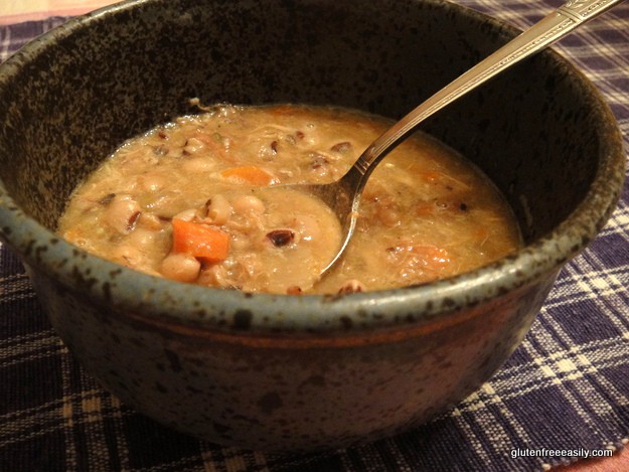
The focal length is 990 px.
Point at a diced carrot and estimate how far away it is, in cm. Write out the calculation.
Pixel: (199, 241)
Endpoints: (172, 230), (227, 251)
Span in the image = √((227 - 172)² + (251 - 230)²) = 59 px
True span ≈ 1.4 cm
Depth = focal length × true span / span in the image = 990 × 1.4 / 59 = 23.5 cm
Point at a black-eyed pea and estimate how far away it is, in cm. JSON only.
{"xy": [180, 267], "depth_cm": 22.9}
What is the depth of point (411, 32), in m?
0.281
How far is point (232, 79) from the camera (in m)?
0.299
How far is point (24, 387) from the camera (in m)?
0.227
